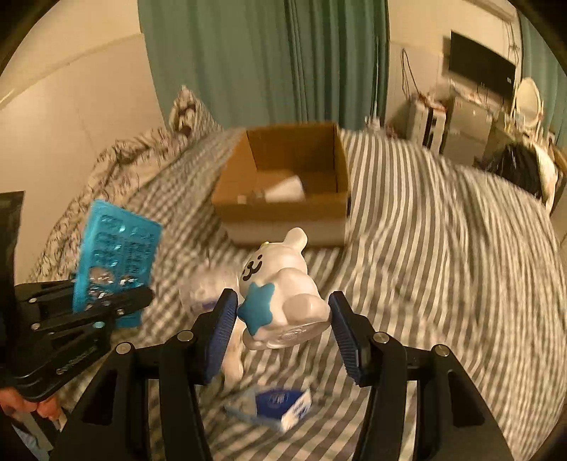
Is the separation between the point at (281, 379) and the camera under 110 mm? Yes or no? No
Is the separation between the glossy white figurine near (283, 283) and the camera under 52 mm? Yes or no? No
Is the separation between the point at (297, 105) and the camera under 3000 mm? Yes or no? Yes
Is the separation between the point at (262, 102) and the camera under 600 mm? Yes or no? No
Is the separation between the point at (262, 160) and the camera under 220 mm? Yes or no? No
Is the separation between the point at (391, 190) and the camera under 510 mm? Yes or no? Yes
